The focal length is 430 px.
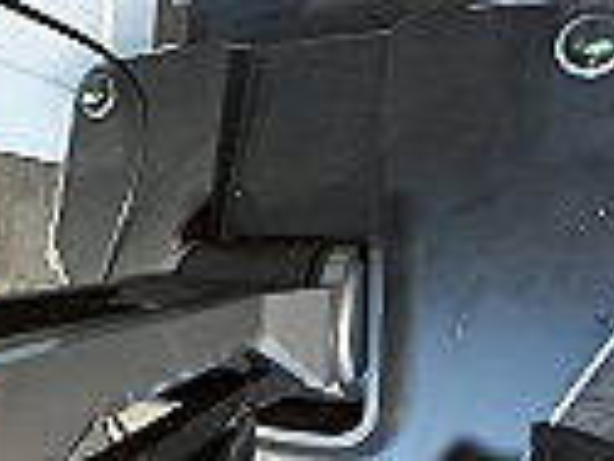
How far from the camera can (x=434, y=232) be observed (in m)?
0.394

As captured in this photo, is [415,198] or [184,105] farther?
[184,105]

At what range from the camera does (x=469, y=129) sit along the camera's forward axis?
39.7 centimetres

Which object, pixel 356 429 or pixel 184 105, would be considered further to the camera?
pixel 184 105

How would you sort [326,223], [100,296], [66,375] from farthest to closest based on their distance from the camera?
[326,223] → [100,296] → [66,375]

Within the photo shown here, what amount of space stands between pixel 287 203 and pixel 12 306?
29.2 centimetres

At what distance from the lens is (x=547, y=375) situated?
0.345 m

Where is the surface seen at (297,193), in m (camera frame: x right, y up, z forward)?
(-0.010, 0.041, 0.477)

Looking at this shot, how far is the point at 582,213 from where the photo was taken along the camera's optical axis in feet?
1.163

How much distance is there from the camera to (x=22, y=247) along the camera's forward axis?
0.986 metres

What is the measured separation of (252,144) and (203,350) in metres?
0.347

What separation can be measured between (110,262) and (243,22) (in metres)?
0.517

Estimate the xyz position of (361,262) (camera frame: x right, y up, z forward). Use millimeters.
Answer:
(47, -27, 367)

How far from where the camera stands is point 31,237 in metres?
0.975

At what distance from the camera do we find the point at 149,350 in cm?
17.5

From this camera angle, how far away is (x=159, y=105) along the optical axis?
0.527 m

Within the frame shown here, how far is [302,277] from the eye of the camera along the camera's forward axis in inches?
13.49

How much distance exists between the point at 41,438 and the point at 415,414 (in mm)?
316

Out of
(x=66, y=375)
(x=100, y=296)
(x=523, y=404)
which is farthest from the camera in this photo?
(x=523, y=404)

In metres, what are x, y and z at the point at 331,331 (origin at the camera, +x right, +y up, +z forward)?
(0.019, -0.076, 0.322)

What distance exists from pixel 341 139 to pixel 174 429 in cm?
34.8

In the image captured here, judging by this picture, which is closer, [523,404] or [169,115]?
[523,404]

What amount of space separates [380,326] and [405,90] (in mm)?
232
